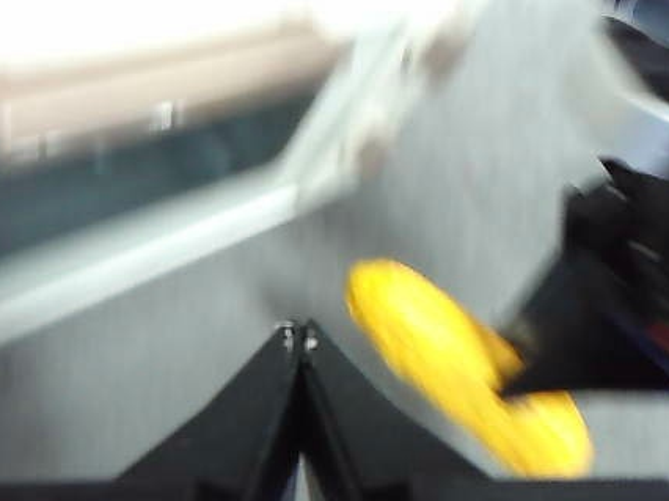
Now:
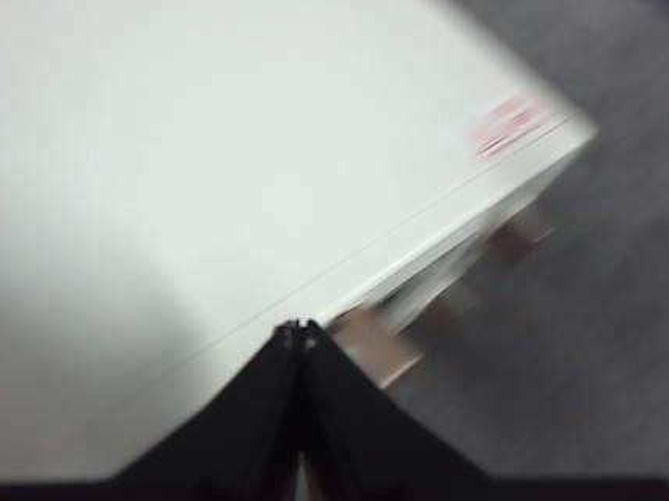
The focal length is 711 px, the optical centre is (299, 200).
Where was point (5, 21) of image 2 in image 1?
out of view
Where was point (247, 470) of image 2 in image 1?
on the gripper
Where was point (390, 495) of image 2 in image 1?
on the gripper
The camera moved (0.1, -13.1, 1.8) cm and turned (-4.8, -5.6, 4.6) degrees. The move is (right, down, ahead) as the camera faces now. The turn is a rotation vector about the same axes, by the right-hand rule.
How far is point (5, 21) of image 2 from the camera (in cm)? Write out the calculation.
Same point in image 1: out of view, so can't triangulate
Depth by eye: about 26.0 cm
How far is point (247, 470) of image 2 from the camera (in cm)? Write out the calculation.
Same point in image 1: it moves with the camera, so can't triangulate
Depth by eye: about 8.0 cm
